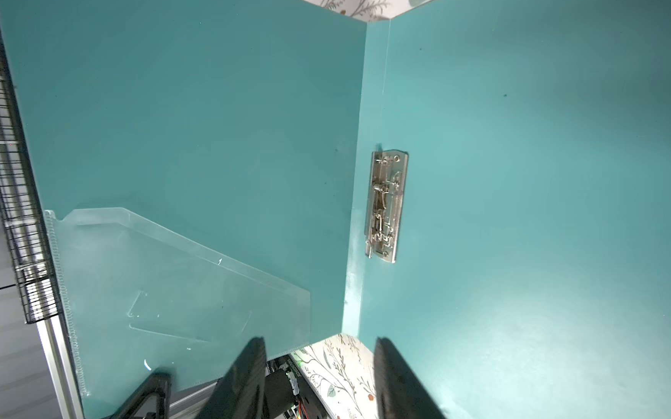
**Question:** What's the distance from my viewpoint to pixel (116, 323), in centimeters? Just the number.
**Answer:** 17.9

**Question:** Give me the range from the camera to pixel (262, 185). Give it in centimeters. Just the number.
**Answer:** 21.0

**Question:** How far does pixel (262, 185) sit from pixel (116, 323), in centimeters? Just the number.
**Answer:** 14.2

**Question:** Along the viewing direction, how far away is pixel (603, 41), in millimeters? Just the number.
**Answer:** 134

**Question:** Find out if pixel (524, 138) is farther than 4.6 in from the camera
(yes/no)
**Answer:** Yes.

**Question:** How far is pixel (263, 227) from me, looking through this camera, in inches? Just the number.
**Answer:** 8.7

